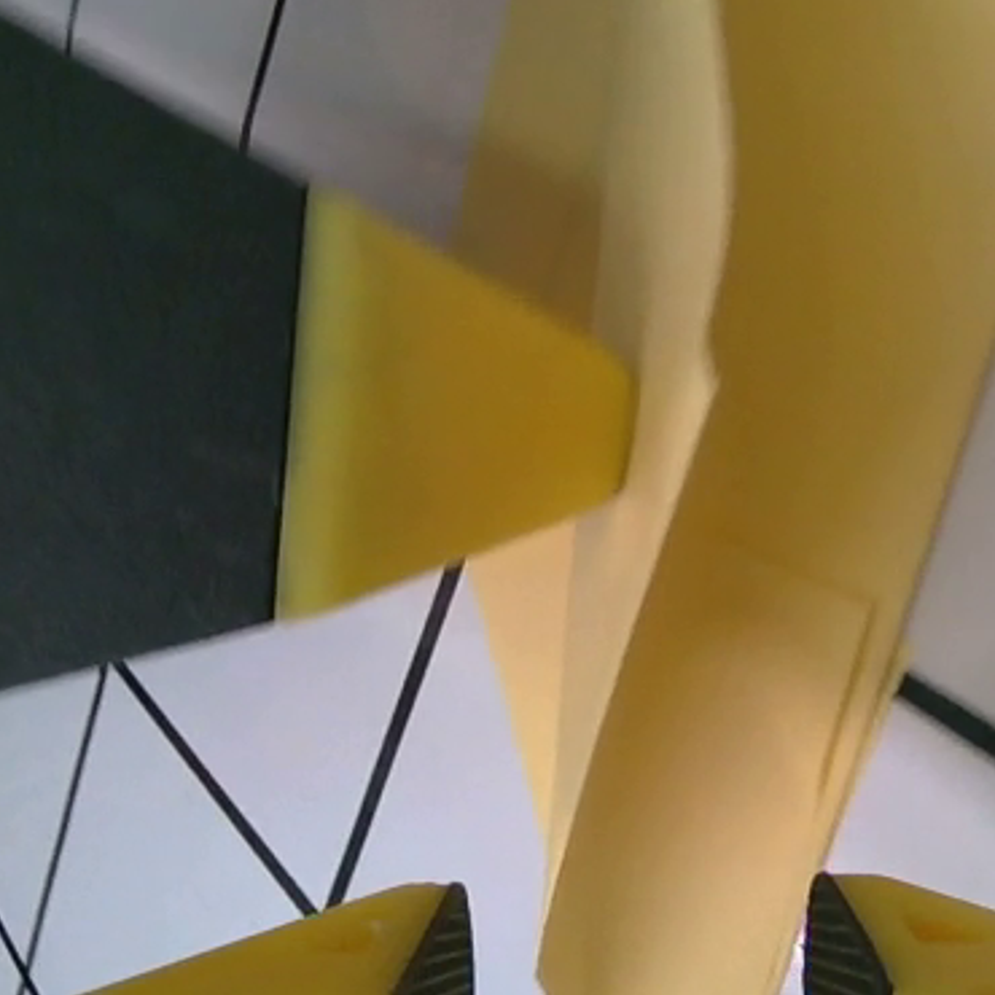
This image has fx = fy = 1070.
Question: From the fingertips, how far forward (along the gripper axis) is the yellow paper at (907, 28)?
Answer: 2.8 in.

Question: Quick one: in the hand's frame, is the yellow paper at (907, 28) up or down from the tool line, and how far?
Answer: Up 2.8 in.

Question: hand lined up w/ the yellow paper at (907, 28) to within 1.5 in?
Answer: No.

